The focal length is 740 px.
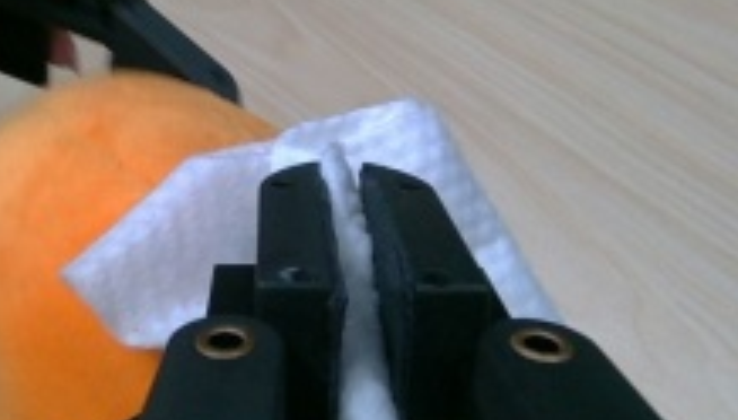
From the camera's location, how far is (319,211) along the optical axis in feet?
0.295

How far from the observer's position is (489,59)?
0.349 metres

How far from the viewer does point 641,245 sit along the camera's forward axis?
0.275 meters

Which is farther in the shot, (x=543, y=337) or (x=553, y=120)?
(x=553, y=120)

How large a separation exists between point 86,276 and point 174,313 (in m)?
0.014

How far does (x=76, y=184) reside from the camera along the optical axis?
10.9cm

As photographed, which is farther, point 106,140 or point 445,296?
point 106,140

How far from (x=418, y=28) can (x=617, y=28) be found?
92 millimetres

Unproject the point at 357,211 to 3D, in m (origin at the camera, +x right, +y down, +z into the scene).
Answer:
(-0.002, 0.000, 0.105)

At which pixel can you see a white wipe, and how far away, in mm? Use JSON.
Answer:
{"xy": [228, 221], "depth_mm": 109}

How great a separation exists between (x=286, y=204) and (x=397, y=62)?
0.271 metres

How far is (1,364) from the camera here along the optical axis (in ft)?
0.320

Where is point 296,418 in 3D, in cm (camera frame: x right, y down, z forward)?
(-0.8, 2.2, 7.7)

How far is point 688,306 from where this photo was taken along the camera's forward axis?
258mm

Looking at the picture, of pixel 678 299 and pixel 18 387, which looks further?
pixel 678 299

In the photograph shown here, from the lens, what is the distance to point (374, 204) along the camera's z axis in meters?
0.099

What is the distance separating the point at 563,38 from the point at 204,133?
0.874ft

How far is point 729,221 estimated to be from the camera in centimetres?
28.0
